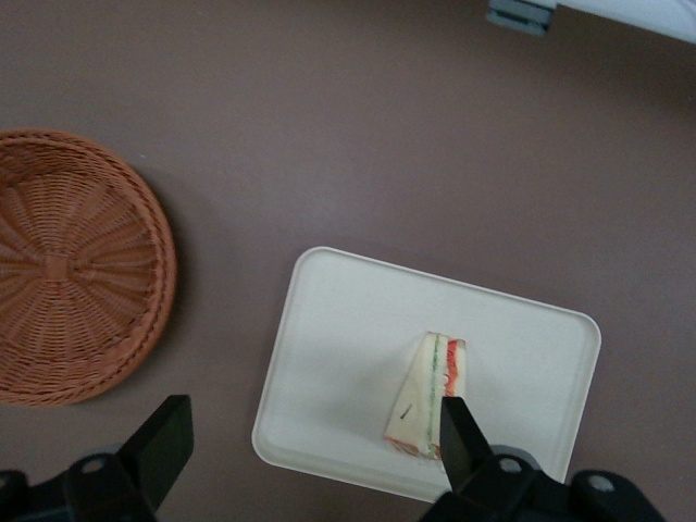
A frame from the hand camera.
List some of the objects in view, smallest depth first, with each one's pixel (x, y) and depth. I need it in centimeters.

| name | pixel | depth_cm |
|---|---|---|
| brown wicker basket | [88, 264] | 47.9 |
| white rectangular tray | [351, 328] | 50.4 |

